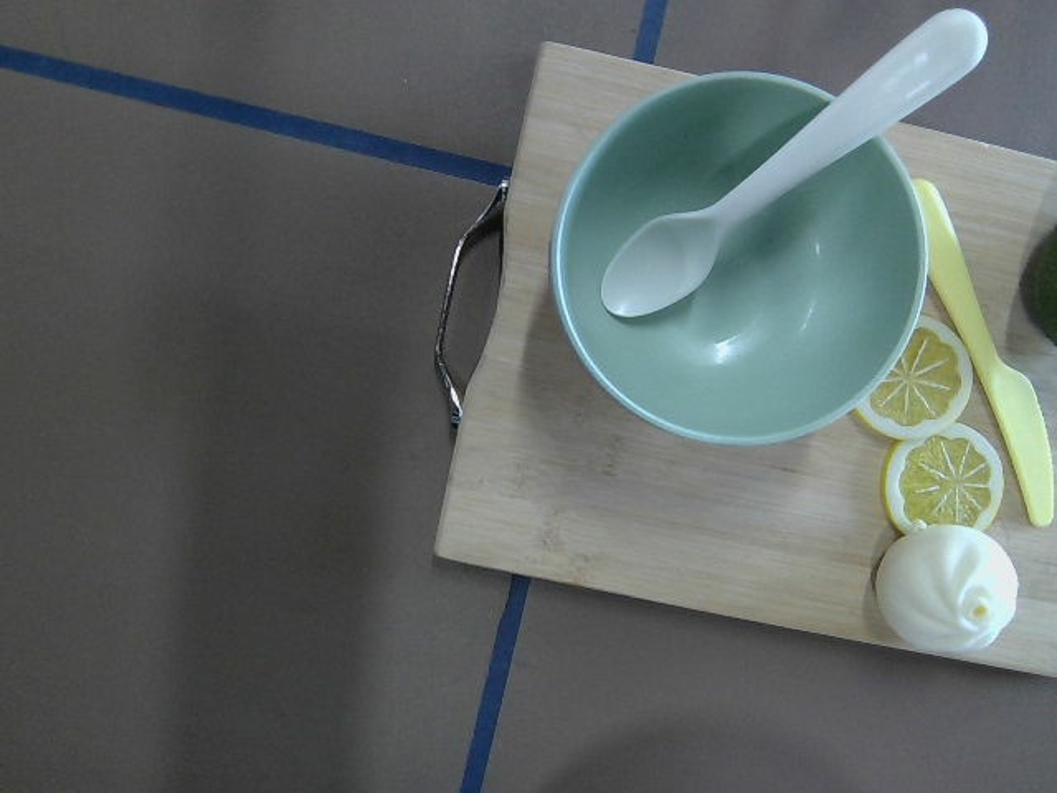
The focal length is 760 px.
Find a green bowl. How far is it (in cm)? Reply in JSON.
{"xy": [801, 318], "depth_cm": 32.0}
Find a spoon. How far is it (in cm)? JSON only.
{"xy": [666, 260], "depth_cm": 31.5}
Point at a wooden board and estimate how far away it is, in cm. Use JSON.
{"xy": [570, 491], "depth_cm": 35.1}
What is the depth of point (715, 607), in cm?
35.8
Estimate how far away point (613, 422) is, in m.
0.351
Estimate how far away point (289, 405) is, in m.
0.354
